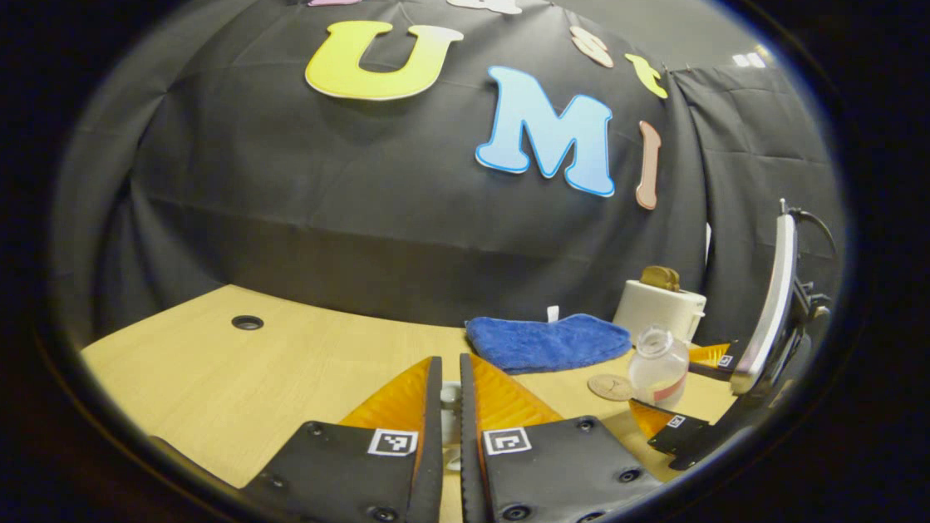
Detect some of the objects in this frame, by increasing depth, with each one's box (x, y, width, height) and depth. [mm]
round wooden coaster: [588, 374, 45, 27]; 309 mm
yellow letter U: [306, 21, 157, 80]; 437 mm
blue towel: [465, 313, 166, 61]; 471 mm
blue letter M: [475, 66, 139, 131]; 532 mm

